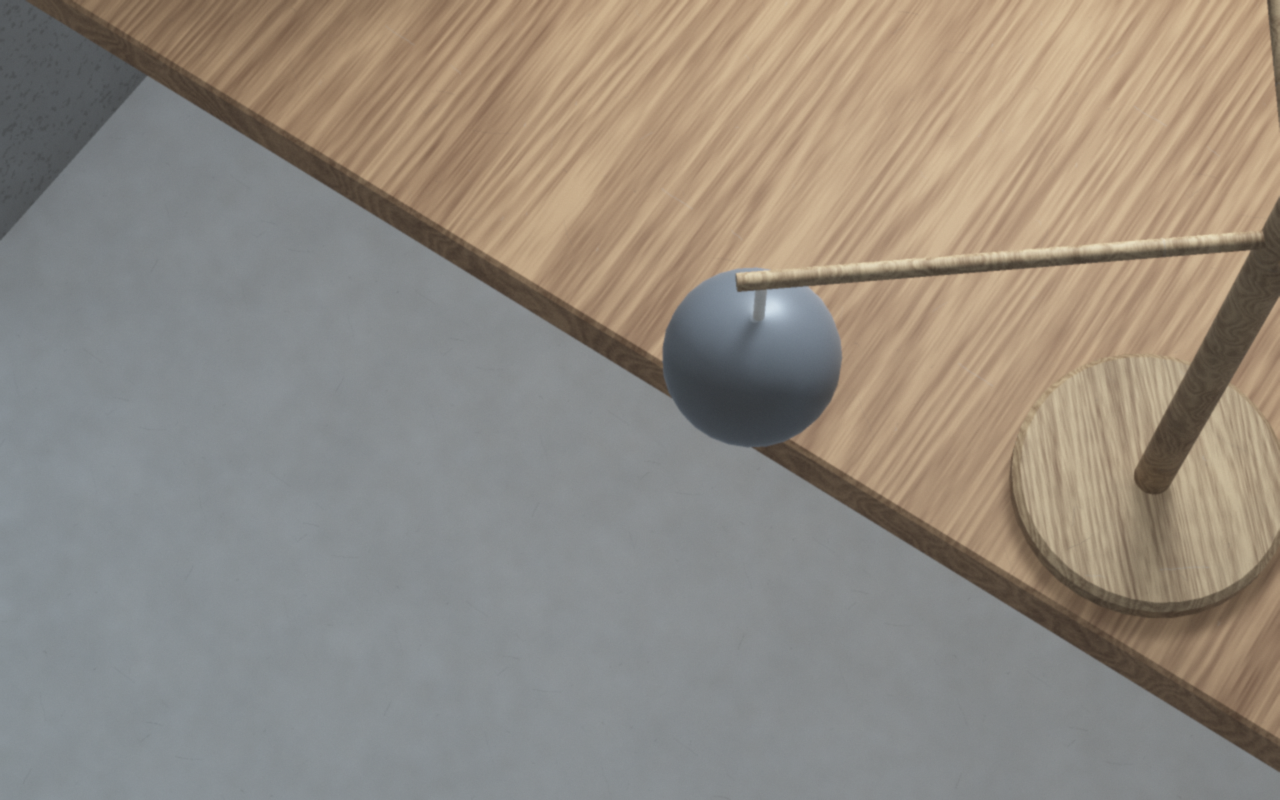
Q: Next: the spot at (x=1079, y=493) or the ball at pixel (x=751, y=361), which is closer to the camera? Use a full sentence.
A: Comparing the spot at (x=1079, y=493) and the ball at pixel (x=751, y=361), the smaller distance from the camera belongs to the ball at pixel (x=751, y=361).
Q: Next: the spot at (x=1098, y=672) or the spot at (x=738, y=256), which is closer to the camera? Use a full sentence.
A: Comparing the spot at (x=1098, y=672) and the spot at (x=738, y=256), the smaller distance from the camera belongs to the spot at (x=738, y=256).
Q: What's the camera depth reading for the spot at (x=356, y=462)? Use a full sentence.
A: The distance between the lens and the spot at (x=356, y=462) is 1.75 m.
Q: What depth would a depth sensor at the camera report for the spot at (x=824, y=629)? Use a full sentence.
A: Seen from the camera, the spot at (x=824, y=629) lies at a depth of 1.69 m.
Q: Does the spot at (x=1074, y=653) sit beyond the 3.3 m mark from the camera? Return a boolean.
A: False
Q: Determine the distance from the ball at pixel (x=751, y=361) to the spot at (x=1098, y=672). Use a full sentence.
A: Measured in 3D, the distance from the ball at pixel (x=751, y=361) to the spot at (x=1098, y=672) is 1.04 m.
